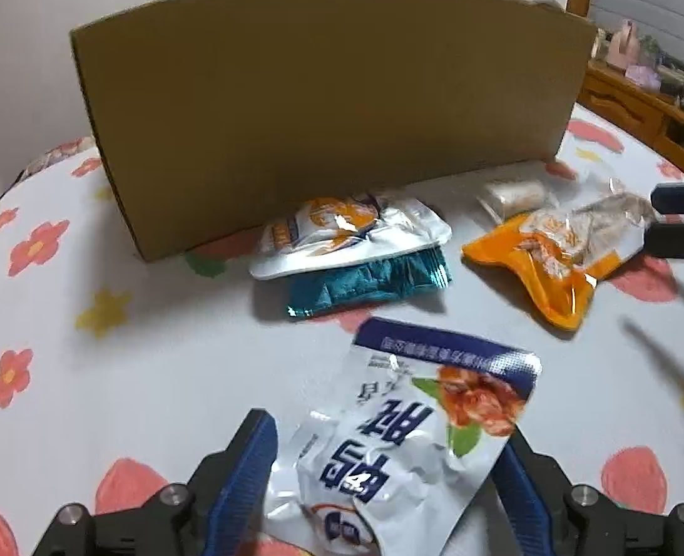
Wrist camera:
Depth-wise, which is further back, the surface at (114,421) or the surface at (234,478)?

The surface at (114,421).

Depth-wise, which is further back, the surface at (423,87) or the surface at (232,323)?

The surface at (423,87).

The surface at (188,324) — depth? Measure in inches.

About 6.0 in.

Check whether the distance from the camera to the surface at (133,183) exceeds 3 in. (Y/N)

Y.

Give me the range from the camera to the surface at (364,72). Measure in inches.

About 6.3 in.

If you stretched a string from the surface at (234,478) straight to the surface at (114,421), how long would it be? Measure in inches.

About 2.9 in.

